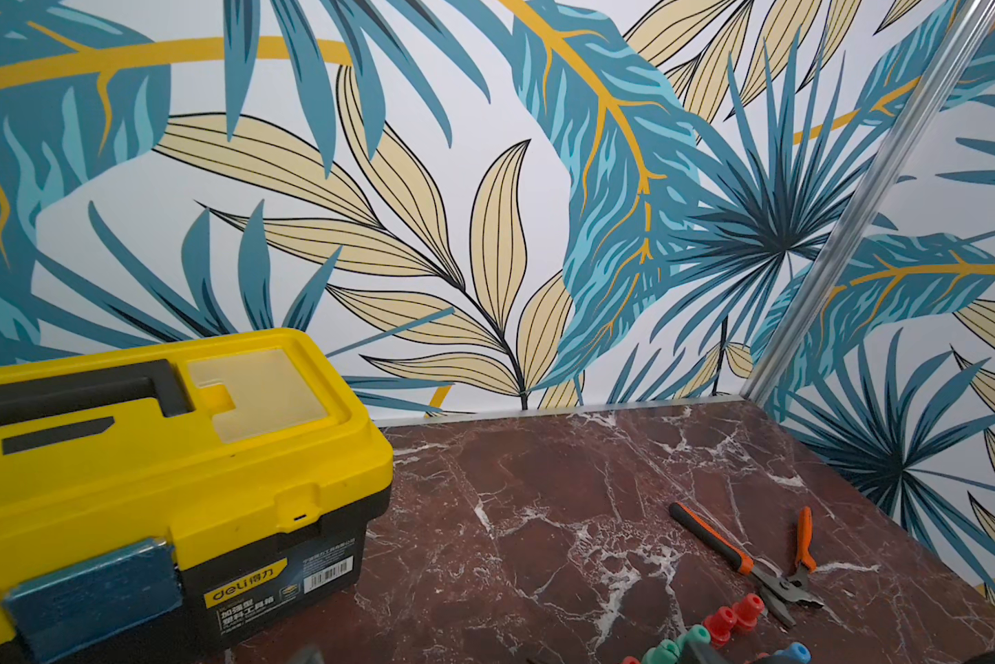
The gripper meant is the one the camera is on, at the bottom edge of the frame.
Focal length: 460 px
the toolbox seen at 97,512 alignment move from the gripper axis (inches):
left 8.2, down 2.6
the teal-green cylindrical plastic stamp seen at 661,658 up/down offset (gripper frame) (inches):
down 11.4
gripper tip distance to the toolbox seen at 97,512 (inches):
9.9
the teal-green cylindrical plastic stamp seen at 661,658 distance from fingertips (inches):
15.2
